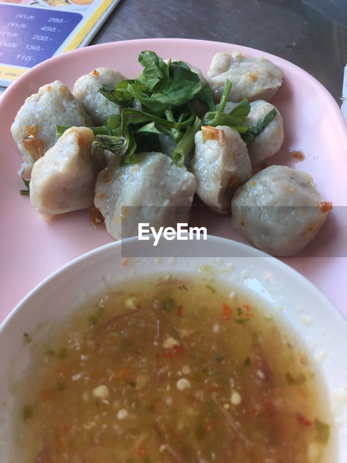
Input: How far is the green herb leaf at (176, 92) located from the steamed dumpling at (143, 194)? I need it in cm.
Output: Approx. 5.1 centimeters.
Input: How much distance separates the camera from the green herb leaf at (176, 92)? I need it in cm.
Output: Approx. 22.8 centimeters.
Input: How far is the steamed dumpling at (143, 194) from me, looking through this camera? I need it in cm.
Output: Approx. 20.4 centimeters.
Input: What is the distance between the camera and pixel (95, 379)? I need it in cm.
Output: Approx. 18.7 centimeters.
